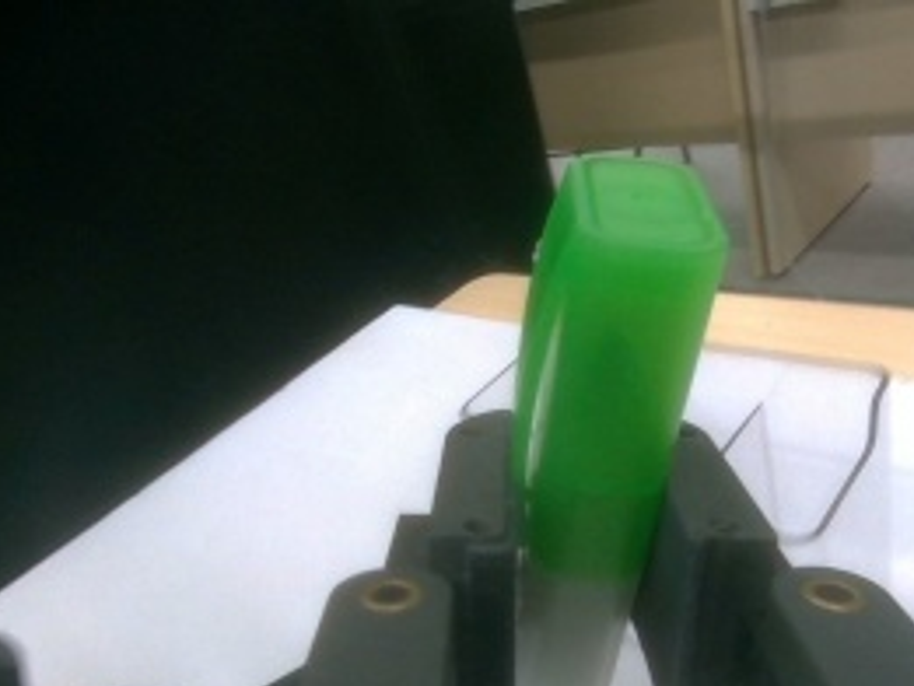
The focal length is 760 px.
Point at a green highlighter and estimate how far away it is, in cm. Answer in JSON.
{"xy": [632, 260], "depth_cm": 6.9}
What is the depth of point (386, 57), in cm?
123.5
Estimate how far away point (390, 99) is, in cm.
124.8
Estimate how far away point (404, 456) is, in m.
0.45
